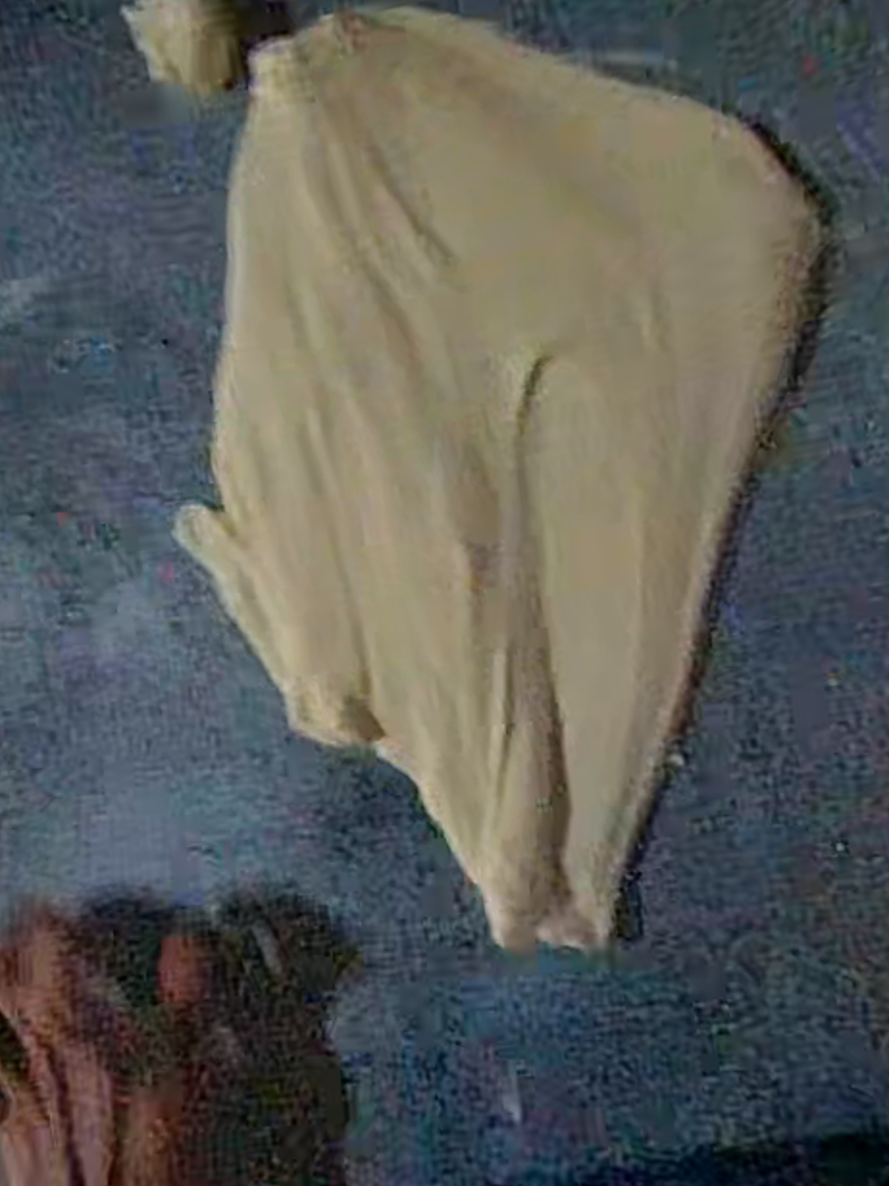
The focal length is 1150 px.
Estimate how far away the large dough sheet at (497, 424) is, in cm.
42.5
